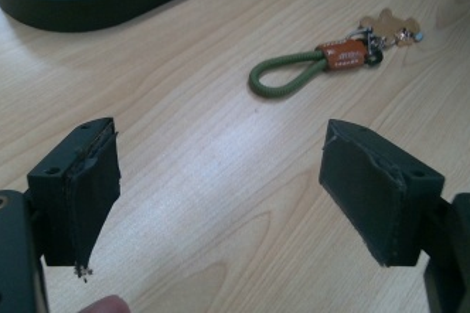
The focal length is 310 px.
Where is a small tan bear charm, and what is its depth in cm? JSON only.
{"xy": [399, 33], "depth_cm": 27.1}
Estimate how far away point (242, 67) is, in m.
0.236
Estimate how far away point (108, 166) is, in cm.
9.6
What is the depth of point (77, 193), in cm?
7.6
